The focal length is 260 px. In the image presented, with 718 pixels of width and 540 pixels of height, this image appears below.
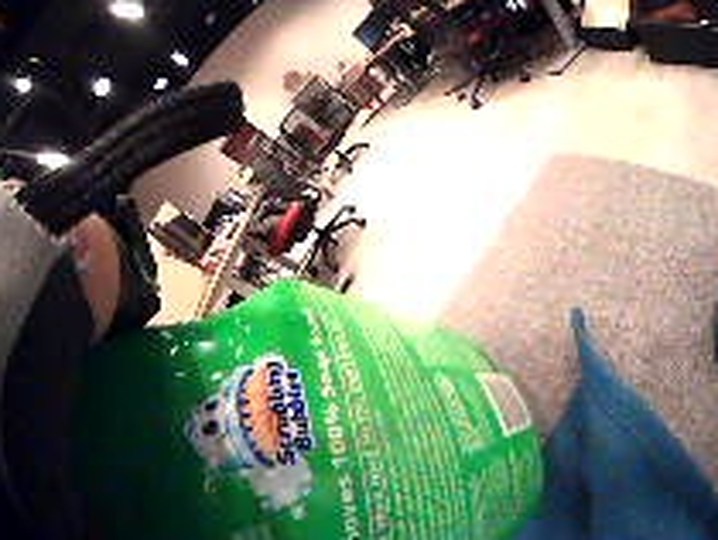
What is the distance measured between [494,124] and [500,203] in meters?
0.702

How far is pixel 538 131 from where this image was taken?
1.045 metres

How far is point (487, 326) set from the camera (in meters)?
0.183

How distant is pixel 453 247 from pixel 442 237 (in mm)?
105

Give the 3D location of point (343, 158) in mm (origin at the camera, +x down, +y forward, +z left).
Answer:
(-1326, 3020, 225)

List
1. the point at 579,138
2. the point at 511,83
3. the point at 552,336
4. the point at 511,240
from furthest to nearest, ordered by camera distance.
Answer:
the point at 511,83
the point at 579,138
the point at 511,240
the point at 552,336

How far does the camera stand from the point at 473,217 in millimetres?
1167

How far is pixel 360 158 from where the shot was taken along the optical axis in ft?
9.301

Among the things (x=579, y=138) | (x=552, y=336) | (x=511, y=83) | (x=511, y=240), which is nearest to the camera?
(x=552, y=336)

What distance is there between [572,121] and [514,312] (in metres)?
1.399

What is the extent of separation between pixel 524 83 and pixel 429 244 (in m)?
1.387

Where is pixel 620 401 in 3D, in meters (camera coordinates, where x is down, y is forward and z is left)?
(0.060, 0.067, -0.113)

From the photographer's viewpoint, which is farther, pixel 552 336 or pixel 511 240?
pixel 511 240

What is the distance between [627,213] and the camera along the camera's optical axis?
121mm

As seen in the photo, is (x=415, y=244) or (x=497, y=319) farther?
(x=415, y=244)

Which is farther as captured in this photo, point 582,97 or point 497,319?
point 582,97

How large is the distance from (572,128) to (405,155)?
53.55 inches

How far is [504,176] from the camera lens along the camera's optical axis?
1.116 meters

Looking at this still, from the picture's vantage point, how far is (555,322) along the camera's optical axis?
0.456 ft

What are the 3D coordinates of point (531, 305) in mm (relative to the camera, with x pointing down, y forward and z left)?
(26, 160, -125)

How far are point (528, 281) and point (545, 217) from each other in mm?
65

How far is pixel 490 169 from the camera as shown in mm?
1217

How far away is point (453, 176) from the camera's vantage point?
144.0 centimetres
